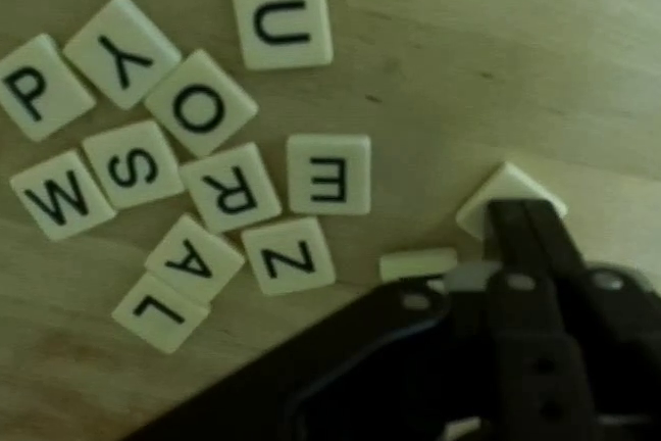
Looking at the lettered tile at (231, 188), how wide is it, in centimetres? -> 1.9 cm
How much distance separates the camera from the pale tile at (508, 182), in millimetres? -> 171 mm
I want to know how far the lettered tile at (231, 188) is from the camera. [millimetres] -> 171 mm
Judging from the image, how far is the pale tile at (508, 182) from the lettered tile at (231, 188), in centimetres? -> 6.3 cm
